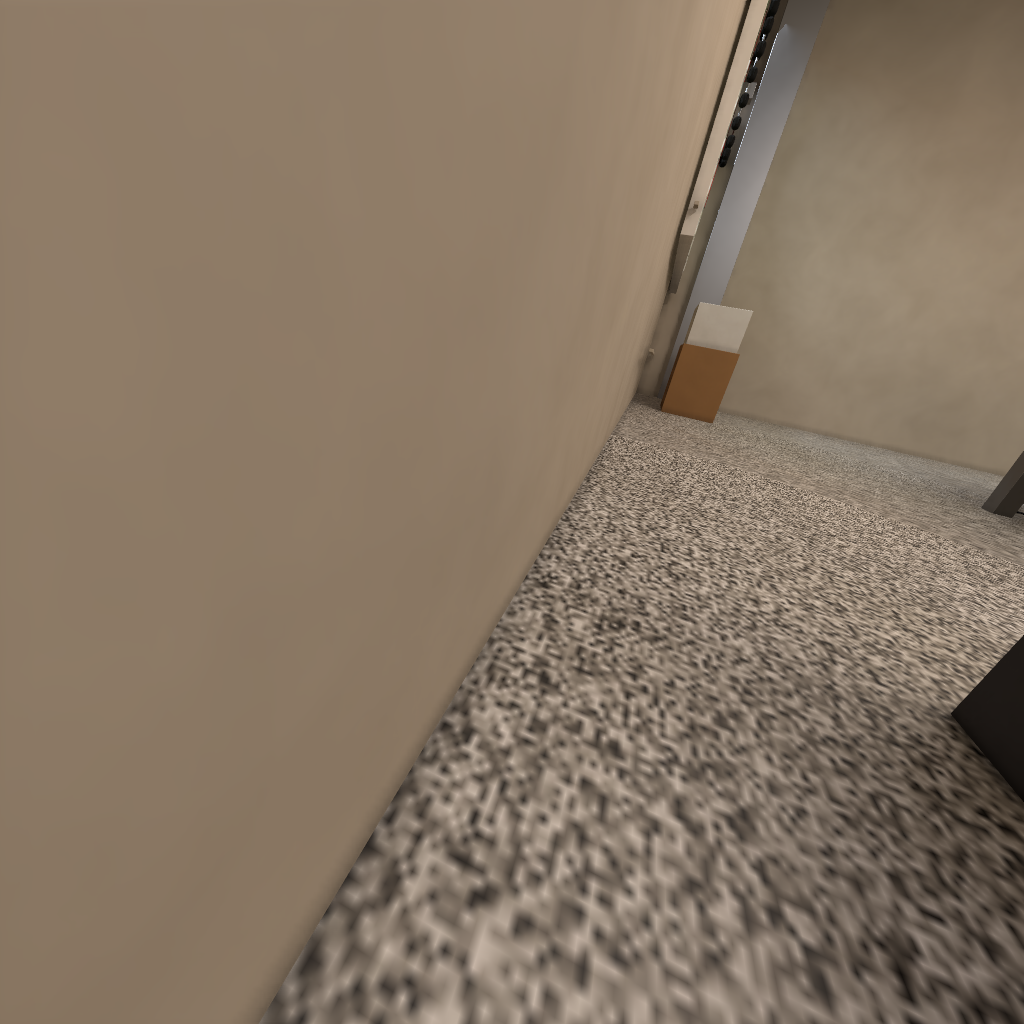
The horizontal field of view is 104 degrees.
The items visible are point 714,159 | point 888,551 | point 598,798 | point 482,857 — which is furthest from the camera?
point 714,159

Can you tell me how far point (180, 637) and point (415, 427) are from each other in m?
0.103

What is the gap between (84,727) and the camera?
0.260ft

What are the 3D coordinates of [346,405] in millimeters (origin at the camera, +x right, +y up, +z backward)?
(-51, 33, -122)

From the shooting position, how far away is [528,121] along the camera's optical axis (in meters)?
0.178

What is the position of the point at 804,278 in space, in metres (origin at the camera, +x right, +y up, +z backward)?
(2.326, 1.857, -3.163)

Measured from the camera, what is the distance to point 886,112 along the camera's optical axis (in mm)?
2733

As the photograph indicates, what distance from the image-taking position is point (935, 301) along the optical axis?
9.746 feet

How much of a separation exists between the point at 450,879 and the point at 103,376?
0.323 m

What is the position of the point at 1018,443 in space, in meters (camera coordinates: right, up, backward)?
(3.935, 0.532, -3.091)

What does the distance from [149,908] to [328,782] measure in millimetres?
81

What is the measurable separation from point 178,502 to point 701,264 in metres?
4.106

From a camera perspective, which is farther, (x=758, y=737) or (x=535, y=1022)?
(x=758, y=737)

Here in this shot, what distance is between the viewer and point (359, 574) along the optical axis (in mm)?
158

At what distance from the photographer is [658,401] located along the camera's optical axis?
3.434m

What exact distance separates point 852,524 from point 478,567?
4.312ft

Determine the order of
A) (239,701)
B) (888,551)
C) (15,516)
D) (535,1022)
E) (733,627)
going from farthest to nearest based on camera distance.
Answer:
(888,551)
(733,627)
(535,1022)
(239,701)
(15,516)

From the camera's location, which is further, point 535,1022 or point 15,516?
point 535,1022

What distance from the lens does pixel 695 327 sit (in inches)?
102.03

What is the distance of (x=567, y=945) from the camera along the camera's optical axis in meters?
0.239

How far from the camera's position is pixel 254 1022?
189 millimetres

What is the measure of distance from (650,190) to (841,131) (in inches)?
149.08
